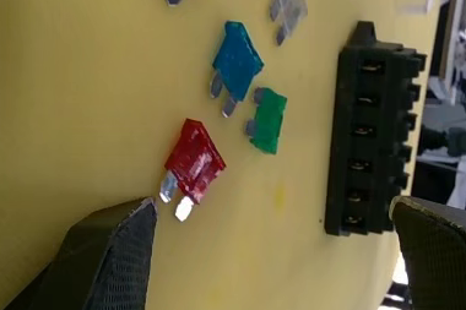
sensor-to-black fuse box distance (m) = 0.22
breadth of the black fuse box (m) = 0.04
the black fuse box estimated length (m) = 0.09
